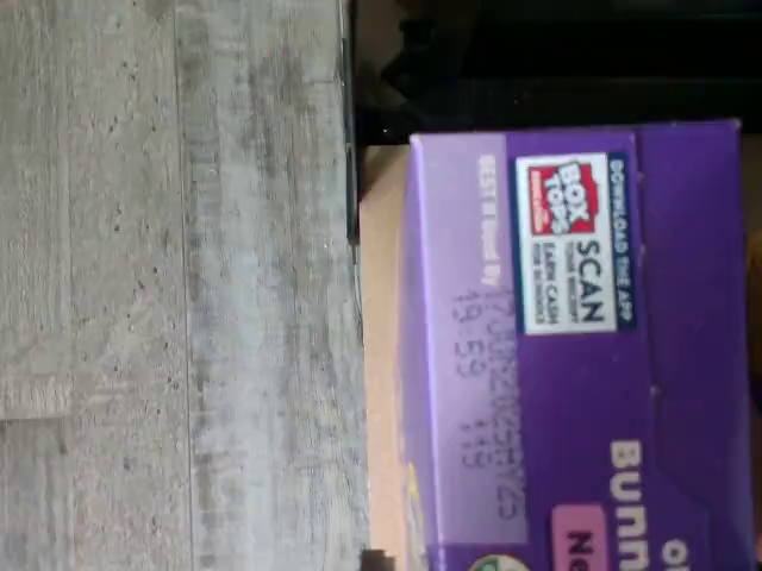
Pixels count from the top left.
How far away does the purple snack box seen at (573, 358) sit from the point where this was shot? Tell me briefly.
From the lens, the purple snack box seen at (573, 358) is about 9.9 centimeters away.
